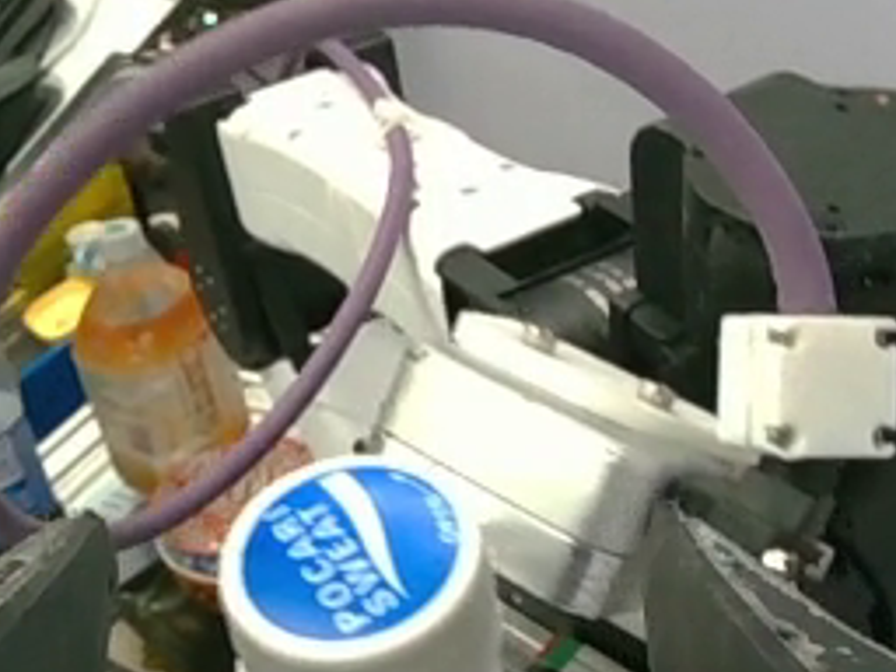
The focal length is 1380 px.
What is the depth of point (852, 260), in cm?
22.7
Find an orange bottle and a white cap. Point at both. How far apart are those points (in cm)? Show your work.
Orange bottle: pixel (159, 379), depth ≈ 91.3 cm
White cap: pixel (355, 572), depth ≈ 14.6 cm
Difference in the image plane ≈ 16.2 cm
Depth difference = 91.3 - 14.6 = 76.7 cm
Straight-line distance = √(difference in the image plane² + depth difference²) = √(16.2² + 76.7²) = 78.4 cm
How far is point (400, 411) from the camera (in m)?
0.188
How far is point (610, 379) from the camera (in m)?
0.191
